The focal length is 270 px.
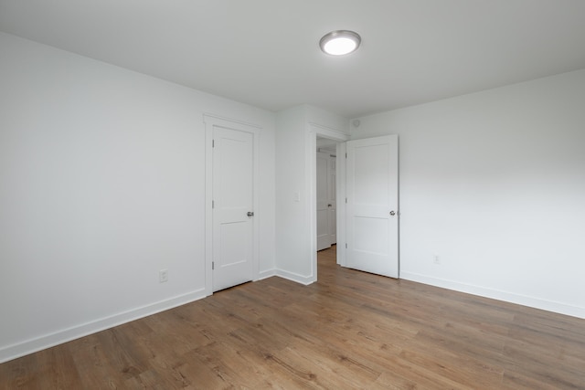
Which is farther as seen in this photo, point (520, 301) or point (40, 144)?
point (520, 301)

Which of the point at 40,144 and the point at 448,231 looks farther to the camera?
the point at 448,231

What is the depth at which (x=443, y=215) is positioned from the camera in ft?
11.8

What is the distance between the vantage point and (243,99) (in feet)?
11.6

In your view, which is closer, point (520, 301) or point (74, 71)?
point (74, 71)

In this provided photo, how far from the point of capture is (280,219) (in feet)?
13.4

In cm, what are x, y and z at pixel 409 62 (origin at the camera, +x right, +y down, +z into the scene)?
(111, -126, 255)

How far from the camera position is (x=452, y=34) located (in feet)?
6.88

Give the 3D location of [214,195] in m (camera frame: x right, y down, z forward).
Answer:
(-0.99, 0.00, 3.42)

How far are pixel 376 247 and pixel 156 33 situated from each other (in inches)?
148

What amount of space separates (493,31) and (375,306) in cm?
275

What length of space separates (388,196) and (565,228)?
188cm

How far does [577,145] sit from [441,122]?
1.32 m

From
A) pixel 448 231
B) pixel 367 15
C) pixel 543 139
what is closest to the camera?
pixel 367 15

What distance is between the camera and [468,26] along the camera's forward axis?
201 centimetres

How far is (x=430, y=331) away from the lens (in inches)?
97.6

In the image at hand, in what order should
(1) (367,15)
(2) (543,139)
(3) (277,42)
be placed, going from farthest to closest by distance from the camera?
(2) (543,139)
(3) (277,42)
(1) (367,15)

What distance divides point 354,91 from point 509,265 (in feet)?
8.96

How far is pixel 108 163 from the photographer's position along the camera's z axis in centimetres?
257

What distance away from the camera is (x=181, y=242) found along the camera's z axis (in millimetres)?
3094

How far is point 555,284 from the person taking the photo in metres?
2.86

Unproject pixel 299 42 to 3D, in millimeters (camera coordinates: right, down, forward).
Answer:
(56, -1255, 2207)

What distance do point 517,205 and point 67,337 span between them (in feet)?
15.5
